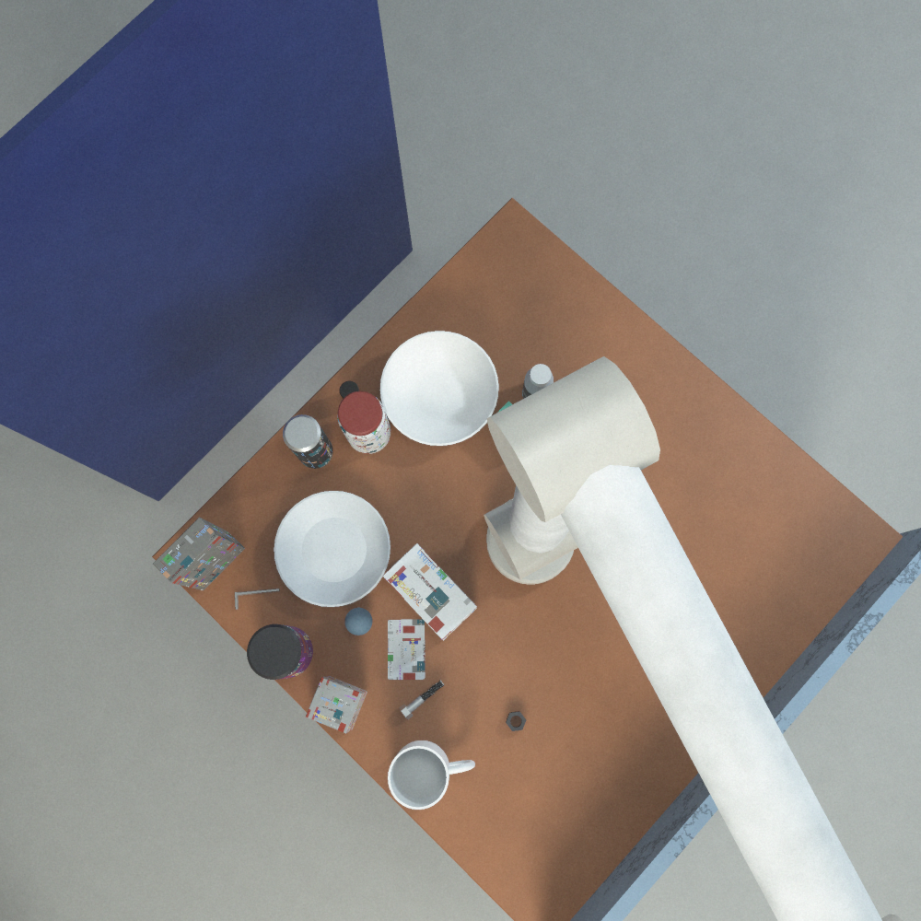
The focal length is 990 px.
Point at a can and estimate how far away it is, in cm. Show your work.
Pixel: (308, 441)
Edges: (293, 451), (322, 432)
Apparent span = √((322 − 293)² + (451 − 432)²) = 35 px
Actual span ≈ 4.8 cm
Distance = focal length × actual span / apparent span = 990 × 4.8 / 35 = 135.8 cm
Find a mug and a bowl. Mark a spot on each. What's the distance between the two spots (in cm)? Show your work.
Mug: at (422, 774), depth ≈ 140.5 cm
Bowl: at (439, 388), depth ≈ 151.3 cm
Gap across the image ≈ 55.6 cm
Depth gap = 151.3 − 140.5 = 10.8 cm
Straight-line distance = √(gap across the image² + depth gap²) = √(55.6² + 10.8²) = 56.6 cm
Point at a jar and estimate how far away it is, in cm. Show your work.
Pixel: (364, 422)
Edges: (344, 432), (384, 412)
Apparent span = √((384 − 344)² + (432 − 412)²) = 45 px
Actual span ≈ 6.2 cm
Distance = focal length × actual span / apparent span = 990 × 6.2 / 45 = 136.4 cm
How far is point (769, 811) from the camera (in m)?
0.772
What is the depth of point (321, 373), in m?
2.238
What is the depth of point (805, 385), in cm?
222.2
